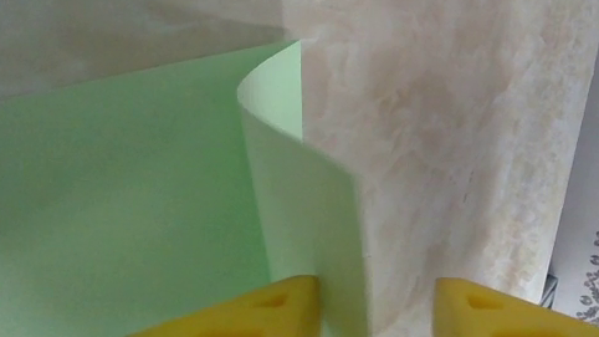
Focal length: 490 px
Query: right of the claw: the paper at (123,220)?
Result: no
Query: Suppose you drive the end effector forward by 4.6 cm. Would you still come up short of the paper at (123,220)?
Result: no
